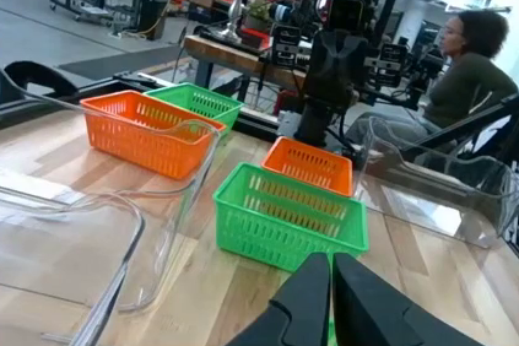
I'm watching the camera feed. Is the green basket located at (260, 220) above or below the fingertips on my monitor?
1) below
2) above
2

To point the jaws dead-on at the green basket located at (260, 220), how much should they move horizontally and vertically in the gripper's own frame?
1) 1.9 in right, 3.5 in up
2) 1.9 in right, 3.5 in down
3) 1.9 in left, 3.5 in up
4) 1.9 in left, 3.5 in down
4

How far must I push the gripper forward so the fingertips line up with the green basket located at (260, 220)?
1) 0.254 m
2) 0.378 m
1

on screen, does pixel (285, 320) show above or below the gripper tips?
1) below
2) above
1

